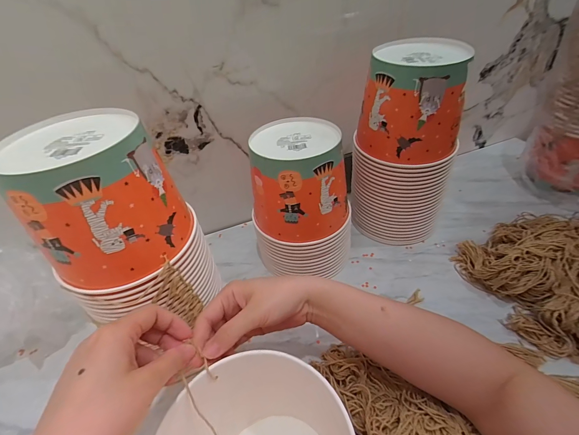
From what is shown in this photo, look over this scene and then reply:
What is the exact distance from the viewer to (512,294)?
0.433 meters

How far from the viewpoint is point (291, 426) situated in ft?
1.128

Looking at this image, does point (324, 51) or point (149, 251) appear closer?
point (149, 251)

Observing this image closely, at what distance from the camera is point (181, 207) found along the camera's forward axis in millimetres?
347

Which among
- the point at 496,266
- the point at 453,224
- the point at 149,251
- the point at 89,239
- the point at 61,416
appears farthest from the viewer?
the point at 453,224

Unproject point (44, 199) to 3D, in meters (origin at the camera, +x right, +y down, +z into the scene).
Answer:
(-0.201, -0.015, 0.244)

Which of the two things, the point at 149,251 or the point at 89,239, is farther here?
the point at 149,251

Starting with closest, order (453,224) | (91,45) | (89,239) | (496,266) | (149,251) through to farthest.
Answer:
(89,239) < (149,251) < (91,45) < (496,266) < (453,224)

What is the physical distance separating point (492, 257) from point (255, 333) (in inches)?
15.08

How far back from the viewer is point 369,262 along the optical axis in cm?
52.4

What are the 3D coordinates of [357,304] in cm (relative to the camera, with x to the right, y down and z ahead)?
(7.3, 9.4, 32.1)

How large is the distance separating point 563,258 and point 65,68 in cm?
71.7

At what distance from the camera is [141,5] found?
1.265 ft

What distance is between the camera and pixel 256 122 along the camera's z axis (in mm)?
547

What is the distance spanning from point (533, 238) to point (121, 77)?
2.115 feet

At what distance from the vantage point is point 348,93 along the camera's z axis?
1.721ft

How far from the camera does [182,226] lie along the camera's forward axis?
0.344 metres

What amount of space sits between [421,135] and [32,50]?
51.6 cm

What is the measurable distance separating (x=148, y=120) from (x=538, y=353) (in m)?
0.630

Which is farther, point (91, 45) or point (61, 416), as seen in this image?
point (91, 45)

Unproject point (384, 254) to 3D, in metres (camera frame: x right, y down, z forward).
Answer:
(0.171, 0.067, 0.534)

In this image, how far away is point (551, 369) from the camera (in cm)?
36.4

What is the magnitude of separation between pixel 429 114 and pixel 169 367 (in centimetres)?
41.5
